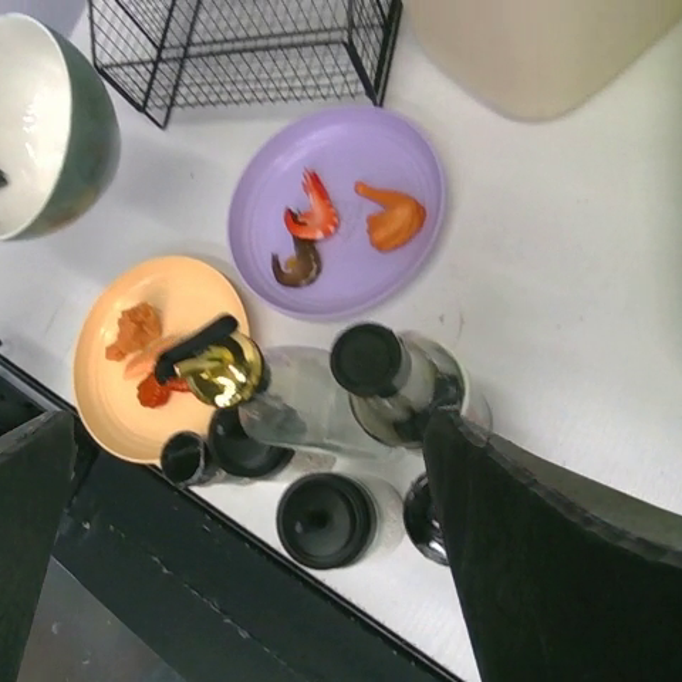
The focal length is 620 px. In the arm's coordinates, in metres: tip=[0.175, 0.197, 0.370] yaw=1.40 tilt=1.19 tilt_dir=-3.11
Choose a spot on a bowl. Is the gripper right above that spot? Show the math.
Bowl: pixel (24, 107)
Where the gripper would land: (461, 479)
Gap right in the image ≈ -0.278 m
Gap up in the image ≈ 0.283 m
Image right, in the arm's axes = (cos(yaw), sin(yaw)) = (cos(1.40), sin(1.40)) = (0.170, 0.985)
Image up, in the arm's axes = (-sin(yaw), cos(yaw)) = (-0.985, 0.170)
Move = gap right × image right + gap up × image up = -0.278 × (0.170, 0.985) + 0.283 × (-0.985, 0.170) = (-0.326, -0.226) m
Target = tip + move = (0.175, 0.197) + (-0.326, -0.226) = (-0.151, -0.029) m
Distance to move = √((-0.326)² + (-0.226)²) = 0.397 m
Lined up (within 0.02 m)? 0.397 ≥ 0.02, so no
